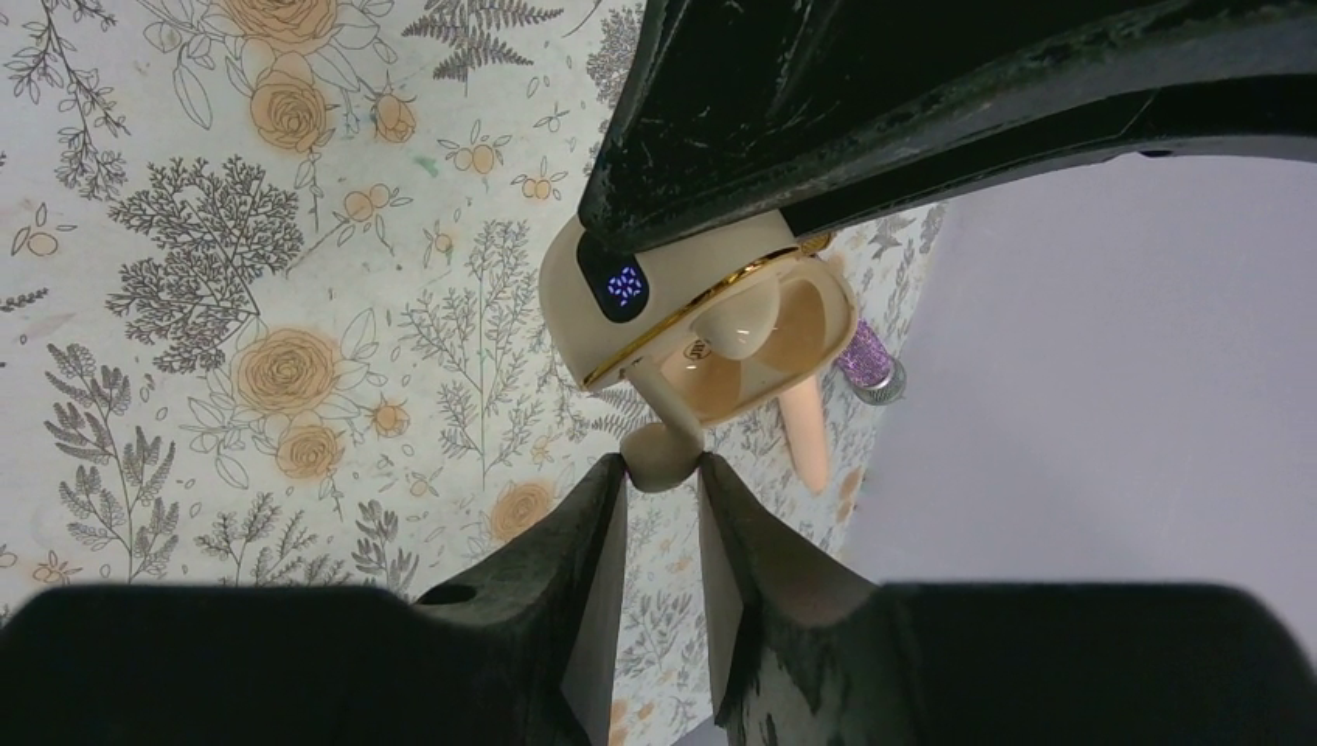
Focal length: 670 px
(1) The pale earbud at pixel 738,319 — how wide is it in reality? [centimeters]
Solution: 1.4 centimeters.
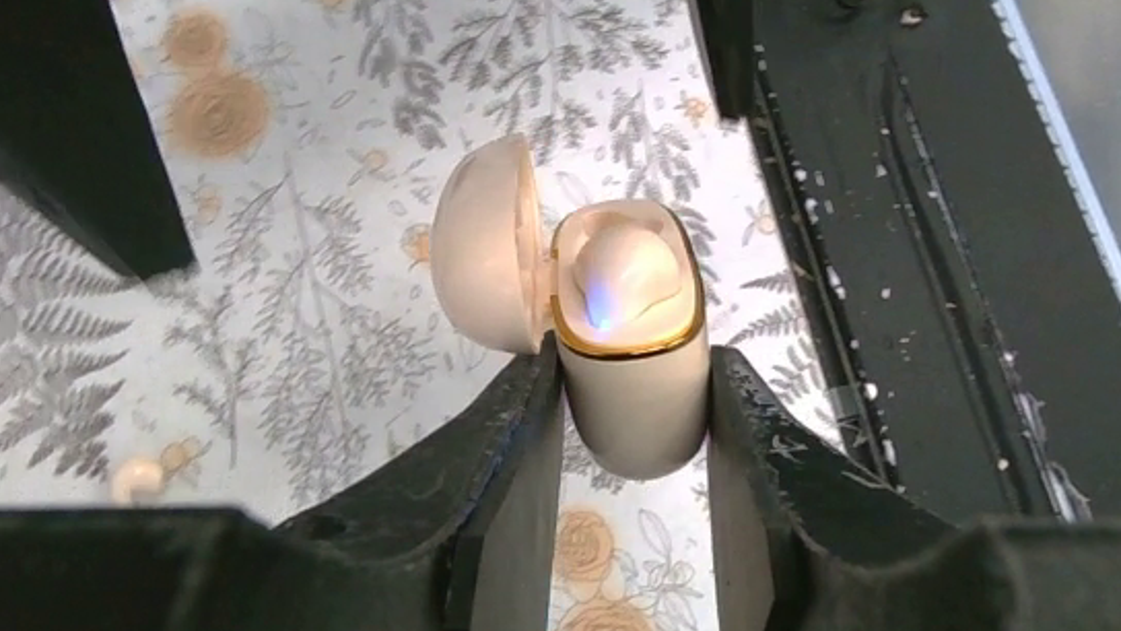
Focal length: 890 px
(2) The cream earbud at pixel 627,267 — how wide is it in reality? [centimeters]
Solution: 1.5 centimeters.
